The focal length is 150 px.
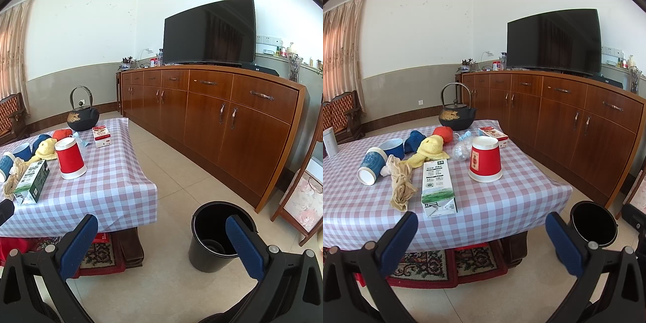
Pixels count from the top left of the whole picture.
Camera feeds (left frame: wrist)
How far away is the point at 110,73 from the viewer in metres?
2.359

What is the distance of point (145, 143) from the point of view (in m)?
1.526

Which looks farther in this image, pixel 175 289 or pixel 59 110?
pixel 59 110

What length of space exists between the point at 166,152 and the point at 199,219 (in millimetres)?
904

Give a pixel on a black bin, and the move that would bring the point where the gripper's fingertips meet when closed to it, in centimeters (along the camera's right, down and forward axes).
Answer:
(215, 239), offset (24.9, 31.2, 48.6)

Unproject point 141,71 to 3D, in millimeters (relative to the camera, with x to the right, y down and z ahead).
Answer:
(-233, -1046, 1542)

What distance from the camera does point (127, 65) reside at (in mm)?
2219

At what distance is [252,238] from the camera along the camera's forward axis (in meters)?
0.070

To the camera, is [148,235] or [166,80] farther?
[166,80]

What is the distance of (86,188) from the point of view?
0.922 ft

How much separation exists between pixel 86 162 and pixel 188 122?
0.933 meters

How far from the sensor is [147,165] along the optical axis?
1.182 meters

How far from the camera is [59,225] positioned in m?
0.270

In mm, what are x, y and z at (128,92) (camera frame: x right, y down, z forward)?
(-467, -992, 1995)

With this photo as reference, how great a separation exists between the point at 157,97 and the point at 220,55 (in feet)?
2.397

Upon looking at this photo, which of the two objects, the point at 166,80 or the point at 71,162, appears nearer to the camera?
the point at 71,162

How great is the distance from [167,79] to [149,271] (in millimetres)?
1371

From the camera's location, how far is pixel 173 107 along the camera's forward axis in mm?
1250

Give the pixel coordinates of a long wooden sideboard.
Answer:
(222,116)
